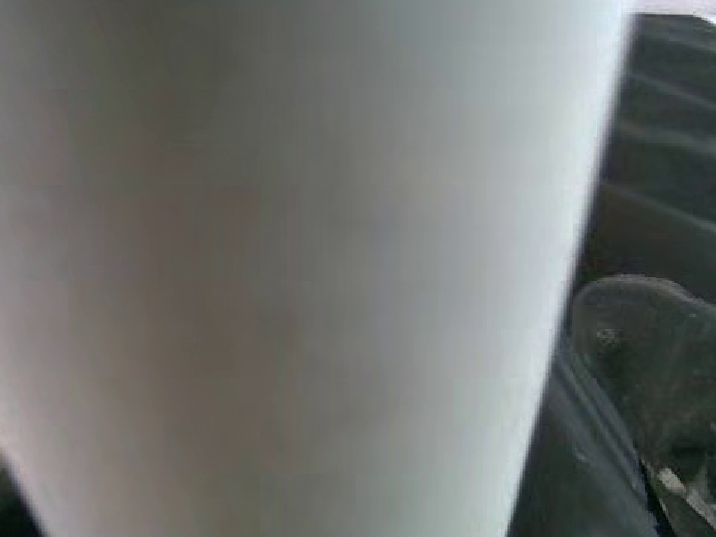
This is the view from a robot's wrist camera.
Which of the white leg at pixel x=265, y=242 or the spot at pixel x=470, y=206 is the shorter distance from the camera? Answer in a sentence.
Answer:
Between the white leg at pixel x=265, y=242 and the spot at pixel x=470, y=206, the one closer to the camera is the white leg at pixel x=265, y=242.
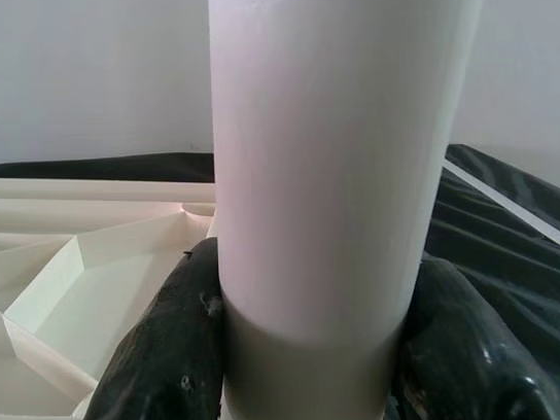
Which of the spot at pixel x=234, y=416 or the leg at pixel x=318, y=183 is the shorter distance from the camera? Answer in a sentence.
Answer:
Between the spot at pixel x=234, y=416 and the leg at pixel x=318, y=183, the one closer to the camera is the leg at pixel x=318, y=183.
